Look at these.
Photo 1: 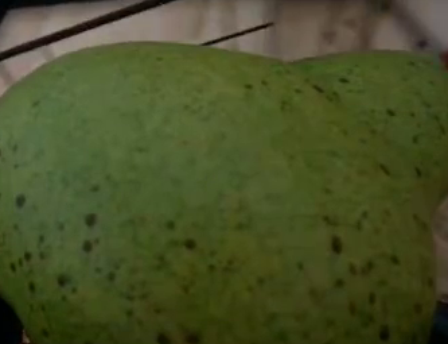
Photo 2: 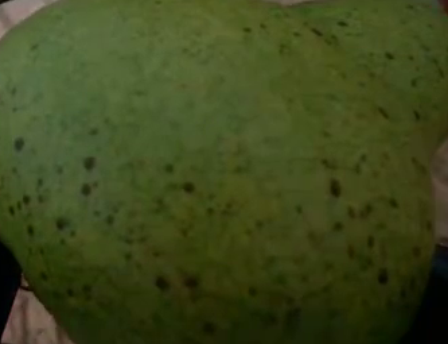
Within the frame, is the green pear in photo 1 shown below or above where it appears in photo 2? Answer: Below.
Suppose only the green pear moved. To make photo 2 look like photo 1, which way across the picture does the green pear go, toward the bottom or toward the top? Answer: Toward the bottom.
